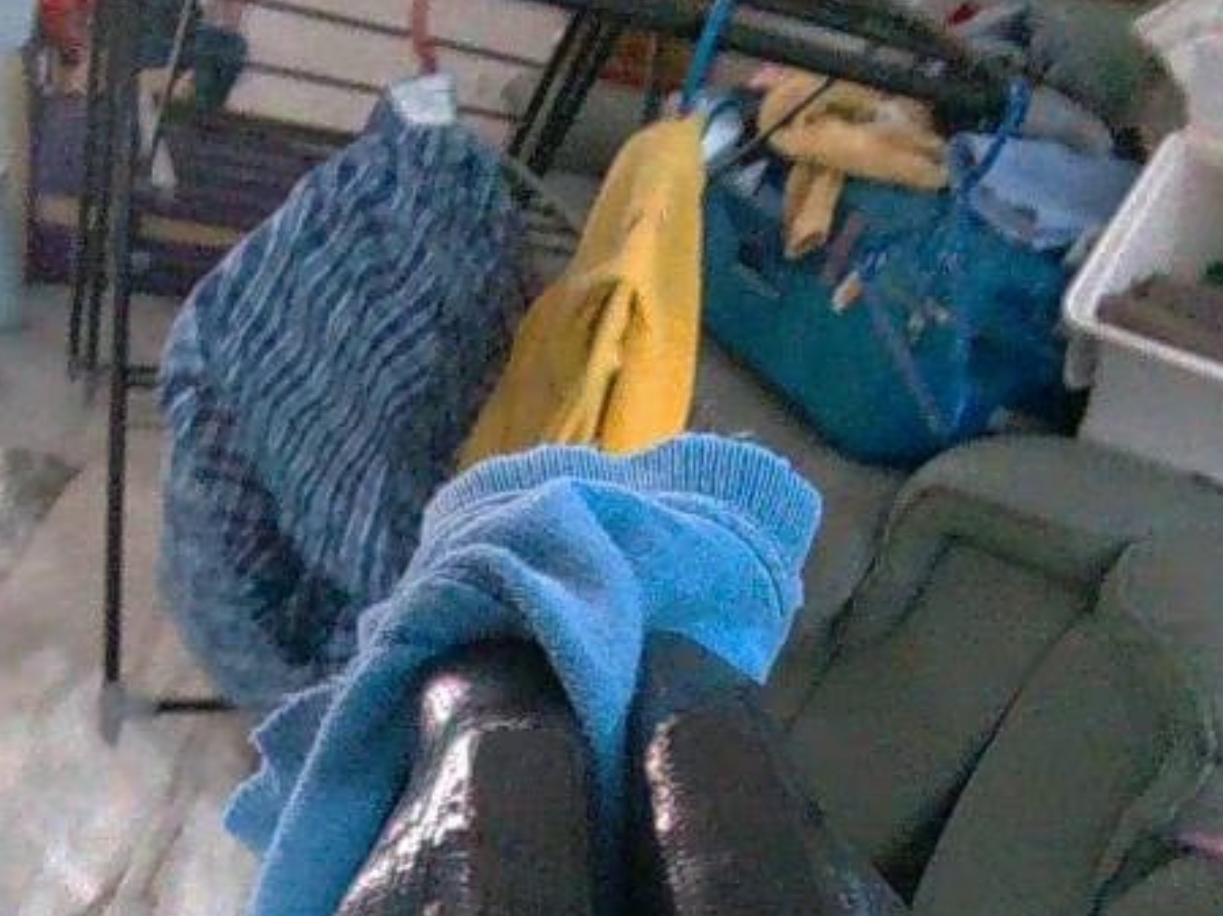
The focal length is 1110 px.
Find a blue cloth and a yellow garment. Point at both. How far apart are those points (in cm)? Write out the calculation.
Blue cloth: pixel (332, 357), depth ≈ 58.2 cm
Yellow garment: pixel (599, 371), depth ≈ 60.6 cm
Gap in the image plane ≈ 14.2 cm
Depth gap = 60.6 - 58.2 = 2.4 cm
Total distance = √(gap in the image plane² + depth gap²) = √(14.2² + 2.4²) = 14.4 cm
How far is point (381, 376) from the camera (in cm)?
61.4
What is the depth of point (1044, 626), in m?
0.962
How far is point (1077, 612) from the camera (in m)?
0.935
